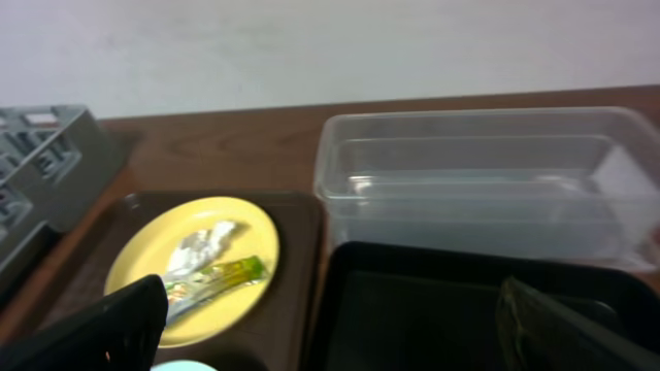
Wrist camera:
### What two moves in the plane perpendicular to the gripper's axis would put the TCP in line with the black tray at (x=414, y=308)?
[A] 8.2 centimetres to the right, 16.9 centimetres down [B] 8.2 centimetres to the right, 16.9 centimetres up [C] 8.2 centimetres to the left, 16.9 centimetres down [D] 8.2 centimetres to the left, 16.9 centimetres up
A

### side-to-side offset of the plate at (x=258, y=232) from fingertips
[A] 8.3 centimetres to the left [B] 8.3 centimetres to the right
A

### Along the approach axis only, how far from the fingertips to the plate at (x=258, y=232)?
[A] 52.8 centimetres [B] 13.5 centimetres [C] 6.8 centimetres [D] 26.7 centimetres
D

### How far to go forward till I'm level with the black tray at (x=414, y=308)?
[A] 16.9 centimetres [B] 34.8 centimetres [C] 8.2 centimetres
A

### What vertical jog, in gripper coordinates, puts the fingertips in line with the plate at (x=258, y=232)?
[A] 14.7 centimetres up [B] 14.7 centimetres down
B

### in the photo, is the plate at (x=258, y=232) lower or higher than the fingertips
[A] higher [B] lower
A

